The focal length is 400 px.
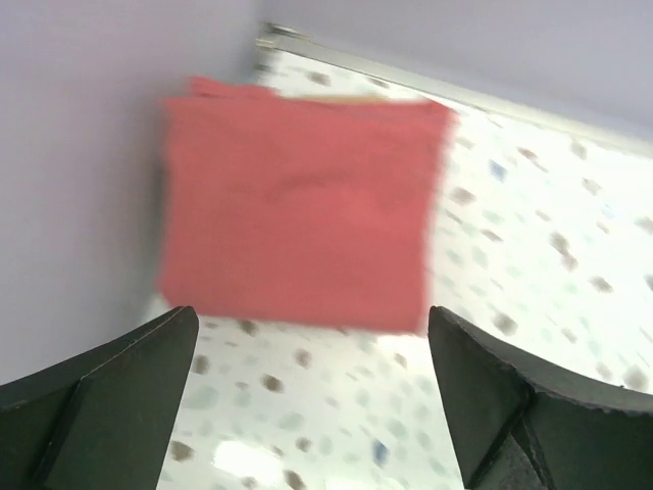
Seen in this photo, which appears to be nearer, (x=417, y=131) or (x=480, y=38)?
(x=417, y=131)

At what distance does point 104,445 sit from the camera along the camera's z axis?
0.086 meters

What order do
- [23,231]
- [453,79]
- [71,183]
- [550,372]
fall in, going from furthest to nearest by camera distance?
[453,79]
[71,183]
[23,231]
[550,372]

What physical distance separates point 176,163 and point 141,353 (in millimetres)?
276

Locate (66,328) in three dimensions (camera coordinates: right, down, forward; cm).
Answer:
(-22.3, 6.7, 33.0)

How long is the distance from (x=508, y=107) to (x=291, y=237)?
32.2 centimetres

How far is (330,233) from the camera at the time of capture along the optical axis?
0.350 m

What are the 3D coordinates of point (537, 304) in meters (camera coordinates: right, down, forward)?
(0.216, 0.060, 0.417)

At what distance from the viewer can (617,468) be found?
5.6cm

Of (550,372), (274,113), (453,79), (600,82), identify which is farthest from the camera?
(453,79)

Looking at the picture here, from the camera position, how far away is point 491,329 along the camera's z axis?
1.349ft

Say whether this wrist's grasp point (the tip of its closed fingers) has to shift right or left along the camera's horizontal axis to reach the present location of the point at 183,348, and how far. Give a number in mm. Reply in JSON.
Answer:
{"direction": "left", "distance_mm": 42}

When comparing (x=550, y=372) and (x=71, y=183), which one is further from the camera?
(x=71, y=183)

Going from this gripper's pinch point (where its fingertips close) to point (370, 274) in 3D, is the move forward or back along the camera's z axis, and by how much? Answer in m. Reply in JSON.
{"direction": "forward", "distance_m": 0.201}

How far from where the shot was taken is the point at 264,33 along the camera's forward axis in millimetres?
514

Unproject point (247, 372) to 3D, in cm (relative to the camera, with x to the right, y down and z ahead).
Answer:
(-8.6, 12.4, 39.9)

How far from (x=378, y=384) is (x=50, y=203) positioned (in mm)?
318

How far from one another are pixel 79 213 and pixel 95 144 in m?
0.054

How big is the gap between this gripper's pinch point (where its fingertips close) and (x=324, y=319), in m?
0.198

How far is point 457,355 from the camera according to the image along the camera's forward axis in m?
0.115

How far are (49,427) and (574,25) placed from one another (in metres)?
0.478

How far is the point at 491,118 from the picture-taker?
470mm

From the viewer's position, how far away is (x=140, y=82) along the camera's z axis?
1.050 ft

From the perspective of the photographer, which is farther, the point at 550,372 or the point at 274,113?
the point at 274,113

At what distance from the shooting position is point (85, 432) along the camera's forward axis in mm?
80

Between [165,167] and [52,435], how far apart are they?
0.364 m

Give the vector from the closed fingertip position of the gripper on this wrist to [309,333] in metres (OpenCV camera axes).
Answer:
(-0.016, 0.063, 0.261)
